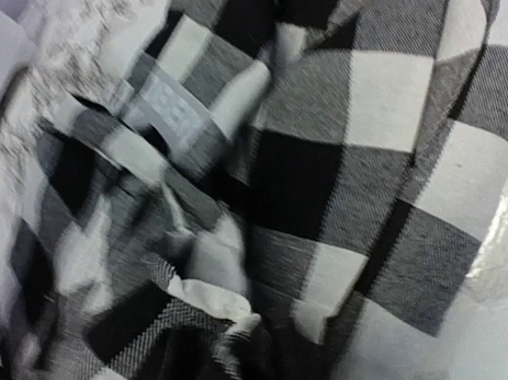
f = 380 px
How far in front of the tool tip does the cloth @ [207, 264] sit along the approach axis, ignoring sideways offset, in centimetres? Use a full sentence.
Depth-wise, along the approach, the cloth @ [207, 264] lies in front of the fingers by 4.4 centimetres.
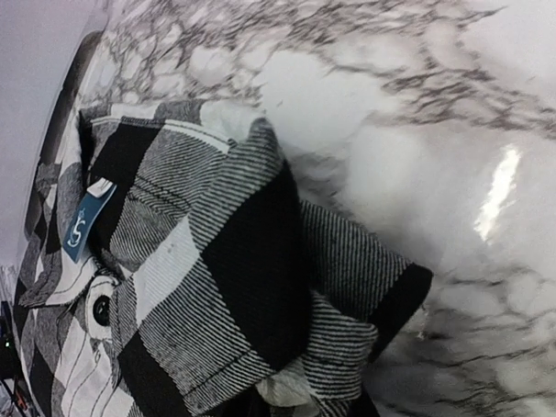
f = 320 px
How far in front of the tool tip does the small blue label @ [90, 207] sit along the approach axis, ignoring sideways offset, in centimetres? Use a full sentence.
Depth-wise, along the approach, the small blue label @ [90, 207] lies in front of the fingers by 4.0 centimetres.
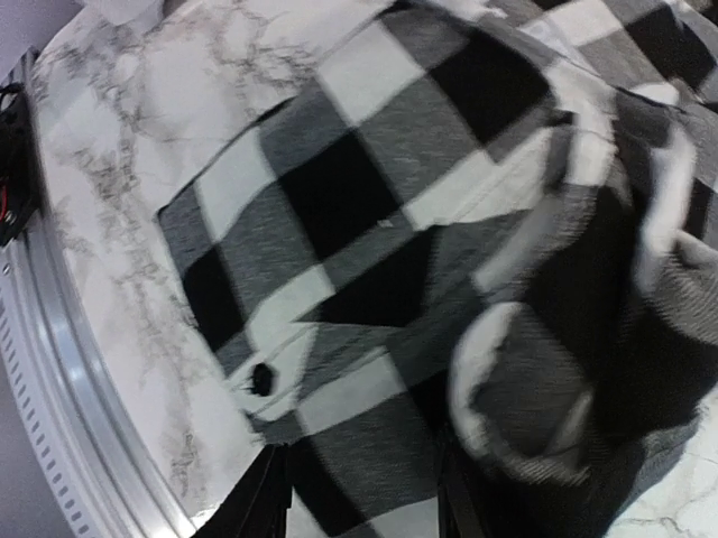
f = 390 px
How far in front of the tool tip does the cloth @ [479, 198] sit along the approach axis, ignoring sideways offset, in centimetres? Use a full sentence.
Depth-wise, along the approach, the cloth @ [479, 198] lies in front of the fingers by 6.6 centimetres.
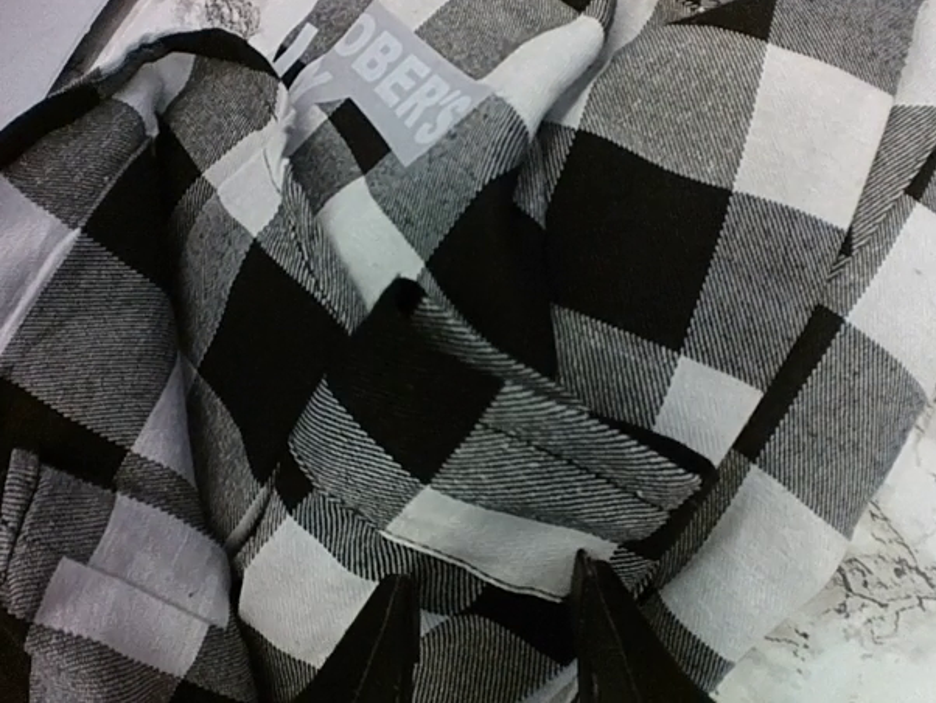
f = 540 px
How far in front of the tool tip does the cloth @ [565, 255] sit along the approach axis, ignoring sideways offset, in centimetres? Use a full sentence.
Depth-wise, along the approach, the cloth @ [565, 255] lies in front of the fingers by 5.0 centimetres.
